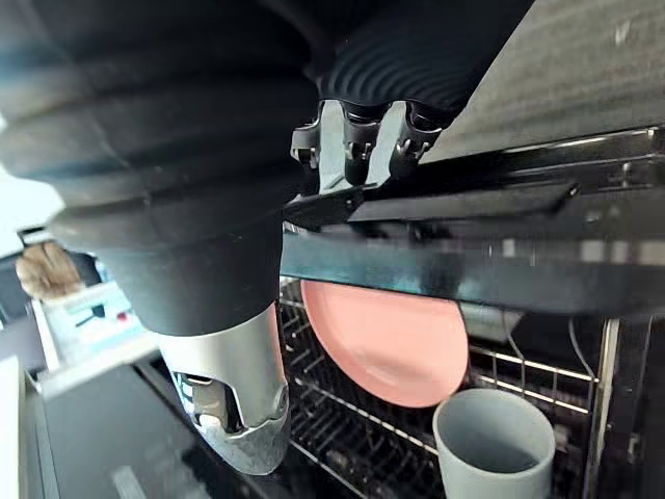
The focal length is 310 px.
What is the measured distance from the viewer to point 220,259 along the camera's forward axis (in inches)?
2.33

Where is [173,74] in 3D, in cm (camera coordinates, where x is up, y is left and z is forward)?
(2.5, 2.0, 4.3)

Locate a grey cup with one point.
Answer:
(496,444)

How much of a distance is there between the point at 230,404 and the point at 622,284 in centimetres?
8.4

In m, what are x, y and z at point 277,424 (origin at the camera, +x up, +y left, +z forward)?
(-0.040, 0.011, 0.078)

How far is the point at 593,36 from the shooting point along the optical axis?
35.2 centimetres

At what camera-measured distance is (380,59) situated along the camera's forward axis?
0.207 ft

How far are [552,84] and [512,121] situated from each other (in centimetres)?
5.7

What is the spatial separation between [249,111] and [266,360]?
0.052m

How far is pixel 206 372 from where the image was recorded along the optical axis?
0.067m

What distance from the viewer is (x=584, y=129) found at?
1.288ft

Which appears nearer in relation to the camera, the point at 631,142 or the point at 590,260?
the point at 590,260

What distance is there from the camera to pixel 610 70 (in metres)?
0.355

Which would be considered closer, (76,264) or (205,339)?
(205,339)

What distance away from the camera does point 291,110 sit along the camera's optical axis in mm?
54

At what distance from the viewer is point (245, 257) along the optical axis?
0.200 feet

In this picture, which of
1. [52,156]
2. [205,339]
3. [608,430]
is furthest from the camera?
[608,430]

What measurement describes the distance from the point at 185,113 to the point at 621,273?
0.083 m
